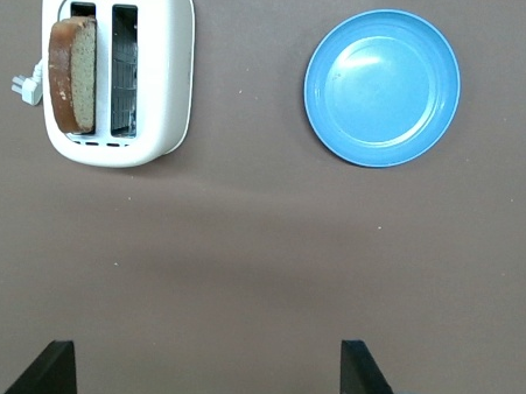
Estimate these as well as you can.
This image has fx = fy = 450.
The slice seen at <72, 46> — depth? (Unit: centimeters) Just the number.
38.7
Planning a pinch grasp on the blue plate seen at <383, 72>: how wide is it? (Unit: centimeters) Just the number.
19.6
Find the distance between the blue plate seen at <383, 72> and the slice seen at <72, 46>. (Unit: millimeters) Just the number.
386
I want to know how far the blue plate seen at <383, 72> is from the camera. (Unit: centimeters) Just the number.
58.5
